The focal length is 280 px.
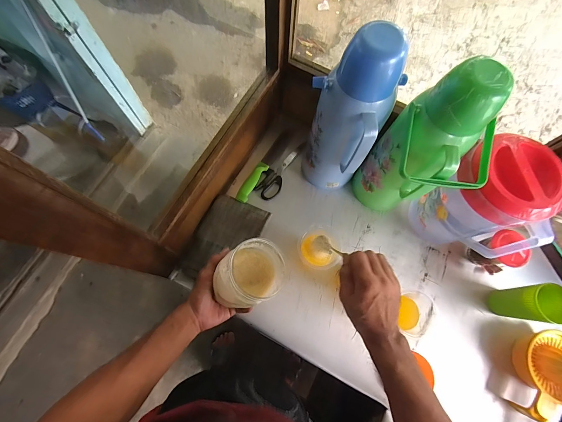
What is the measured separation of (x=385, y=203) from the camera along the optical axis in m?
0.669

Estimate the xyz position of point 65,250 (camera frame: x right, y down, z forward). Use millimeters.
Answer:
(-238, 44, 306)

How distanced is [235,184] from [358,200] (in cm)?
31.6

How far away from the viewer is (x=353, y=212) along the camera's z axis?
0.703m

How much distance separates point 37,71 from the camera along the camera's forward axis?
169.1 cm

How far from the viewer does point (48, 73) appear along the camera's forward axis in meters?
1.737

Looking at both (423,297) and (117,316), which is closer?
(423,297)

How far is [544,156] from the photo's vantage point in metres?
0.460

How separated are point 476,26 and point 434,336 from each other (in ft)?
7.994

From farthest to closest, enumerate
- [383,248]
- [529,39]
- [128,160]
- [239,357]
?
[529,39], [128,160], [239,357], [383,248]

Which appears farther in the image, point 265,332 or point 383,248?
point 383,248

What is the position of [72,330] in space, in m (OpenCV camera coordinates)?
(-1.062, 0.611, 1.410)

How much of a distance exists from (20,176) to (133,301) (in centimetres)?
144.9

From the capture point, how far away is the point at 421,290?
0.645 m

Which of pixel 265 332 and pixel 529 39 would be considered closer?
pixel 265 332

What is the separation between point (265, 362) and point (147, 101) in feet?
5.735

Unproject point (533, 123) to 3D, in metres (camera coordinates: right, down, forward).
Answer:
(1.545, -0.533, 1.690)

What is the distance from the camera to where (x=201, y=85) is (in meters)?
1.986

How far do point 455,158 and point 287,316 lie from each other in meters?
0.450

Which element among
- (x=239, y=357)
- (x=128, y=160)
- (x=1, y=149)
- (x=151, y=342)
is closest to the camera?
(x=1, y=149)

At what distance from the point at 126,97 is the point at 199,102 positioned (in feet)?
1.679

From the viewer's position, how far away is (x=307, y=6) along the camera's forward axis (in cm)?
231.2

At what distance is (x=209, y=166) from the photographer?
0.530 meters
